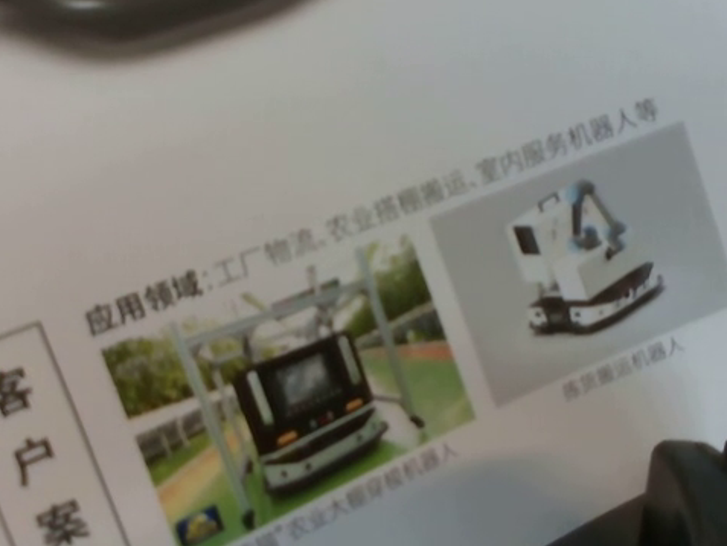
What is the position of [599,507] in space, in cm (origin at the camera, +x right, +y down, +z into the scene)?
(3.1, 3.1, 12.1)

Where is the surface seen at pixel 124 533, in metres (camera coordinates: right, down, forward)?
(-0.027, 0.030, 0.105)

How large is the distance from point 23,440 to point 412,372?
46 millimetres

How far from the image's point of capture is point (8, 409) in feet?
0.335

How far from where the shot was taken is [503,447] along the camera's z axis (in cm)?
11.8

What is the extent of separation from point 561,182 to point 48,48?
0.066m

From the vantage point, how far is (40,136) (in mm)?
105

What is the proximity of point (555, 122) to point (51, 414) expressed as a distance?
7.3cm

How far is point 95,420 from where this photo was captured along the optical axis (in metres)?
0.104

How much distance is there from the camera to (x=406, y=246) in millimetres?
116

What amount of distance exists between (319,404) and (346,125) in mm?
35

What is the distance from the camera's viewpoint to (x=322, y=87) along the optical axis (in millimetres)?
114

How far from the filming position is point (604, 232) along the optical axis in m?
0.123

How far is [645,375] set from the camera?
124mm

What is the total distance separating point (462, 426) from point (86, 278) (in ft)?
0.162

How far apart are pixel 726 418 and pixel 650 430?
1.2 centimetres

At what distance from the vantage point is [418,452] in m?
0.115

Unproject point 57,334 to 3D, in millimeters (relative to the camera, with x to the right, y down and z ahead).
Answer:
(-35, 7, 104)
